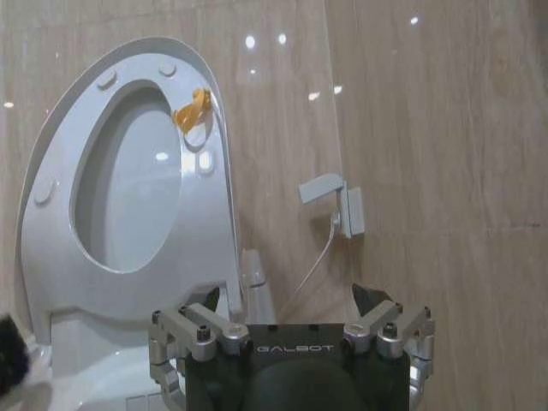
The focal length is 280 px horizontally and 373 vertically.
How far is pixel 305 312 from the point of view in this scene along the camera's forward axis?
2.545ft

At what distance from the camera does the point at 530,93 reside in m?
0.22

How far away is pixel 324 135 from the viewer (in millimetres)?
853

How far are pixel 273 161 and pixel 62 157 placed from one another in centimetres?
51.9

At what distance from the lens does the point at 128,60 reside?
1.944ft

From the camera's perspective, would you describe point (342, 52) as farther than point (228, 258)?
Yes

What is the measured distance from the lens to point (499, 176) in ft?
0.83

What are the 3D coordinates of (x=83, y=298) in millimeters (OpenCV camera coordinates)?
(-318, 107, 448)

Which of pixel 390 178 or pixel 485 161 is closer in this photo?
pixel 485 161

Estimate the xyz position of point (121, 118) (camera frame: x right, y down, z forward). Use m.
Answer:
(-0.334, -0.148, 0.586)

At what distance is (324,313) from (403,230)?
14.89 inches

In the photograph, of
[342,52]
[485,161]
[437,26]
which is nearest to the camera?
[485,161]

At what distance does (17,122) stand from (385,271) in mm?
1080

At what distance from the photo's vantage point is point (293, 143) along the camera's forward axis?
85.5 cm

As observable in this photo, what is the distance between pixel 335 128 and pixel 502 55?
0.61 meters

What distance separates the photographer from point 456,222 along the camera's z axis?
1.041 ft

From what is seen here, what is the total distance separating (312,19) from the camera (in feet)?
2.88

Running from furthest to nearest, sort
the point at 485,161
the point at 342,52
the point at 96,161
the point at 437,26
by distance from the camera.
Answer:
the point at 342,52
the point at 96,161
the point at 437,26
the point at 485,161

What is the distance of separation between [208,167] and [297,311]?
17.03 inches

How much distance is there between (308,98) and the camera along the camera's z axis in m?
0.86

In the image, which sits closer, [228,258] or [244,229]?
[228,258]

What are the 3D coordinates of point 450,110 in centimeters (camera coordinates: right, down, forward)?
(19.8, -8.7, 31.6)

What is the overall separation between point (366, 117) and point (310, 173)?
27.3cm
